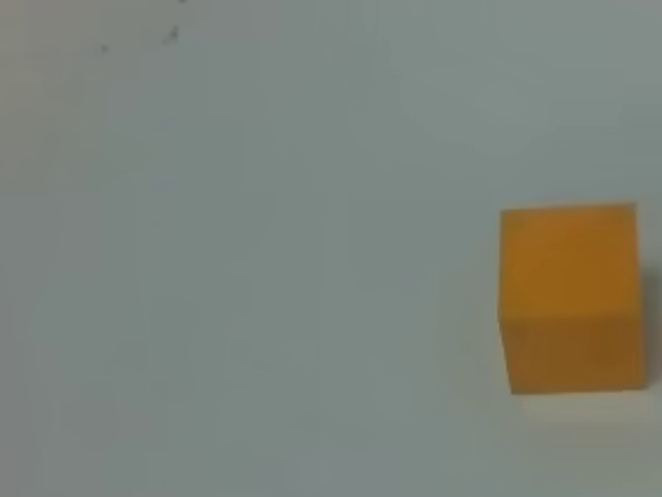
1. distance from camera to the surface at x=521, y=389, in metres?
about 0.414 m
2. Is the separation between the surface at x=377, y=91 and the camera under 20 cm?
no
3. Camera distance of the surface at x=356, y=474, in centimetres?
about 40.7 cm
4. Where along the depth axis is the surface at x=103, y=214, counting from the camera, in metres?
about 0.494 m
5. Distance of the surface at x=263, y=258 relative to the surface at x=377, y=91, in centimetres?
about 8.4 cm
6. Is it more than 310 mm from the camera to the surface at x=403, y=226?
yes
